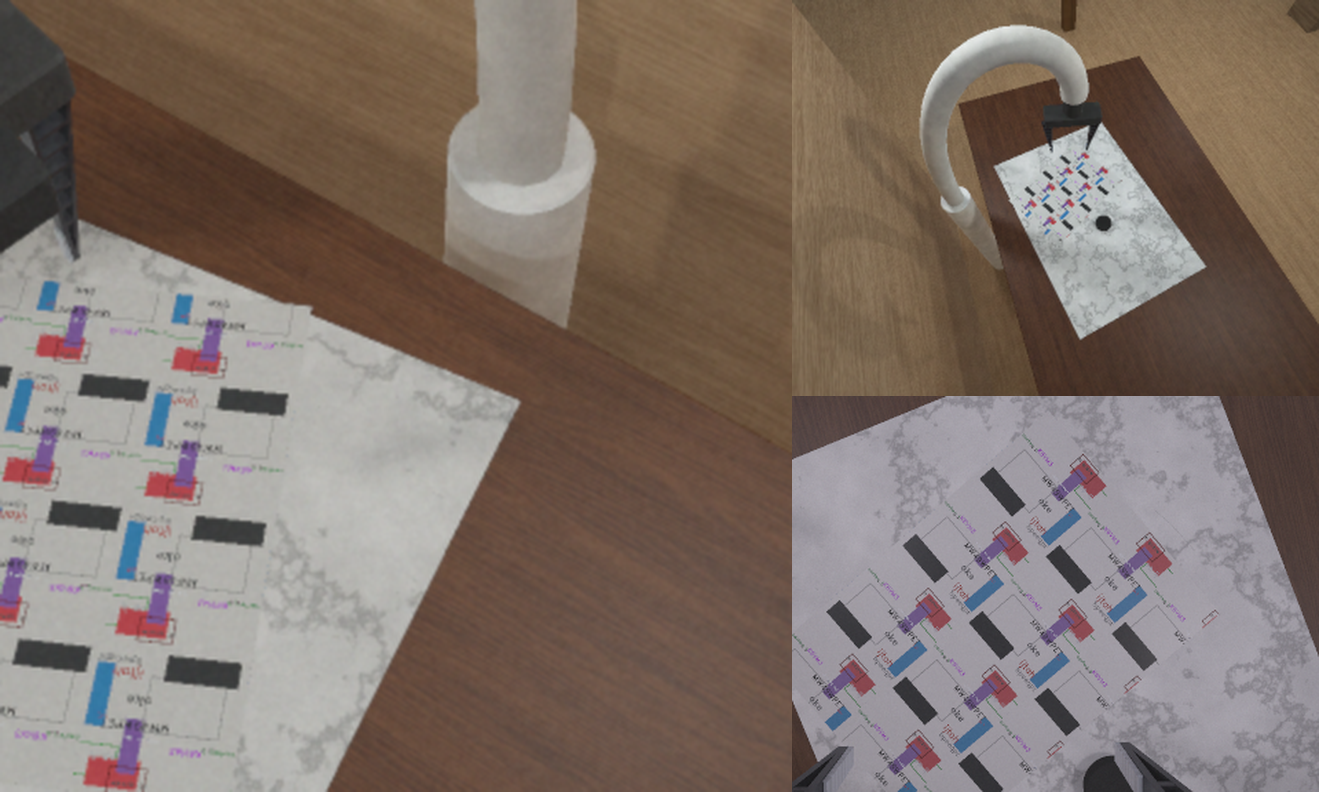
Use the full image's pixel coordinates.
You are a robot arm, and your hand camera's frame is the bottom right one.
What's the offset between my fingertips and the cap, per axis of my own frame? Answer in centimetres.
right by 9.5 cm / down by 11.9 cm / forward by 20.5 cm
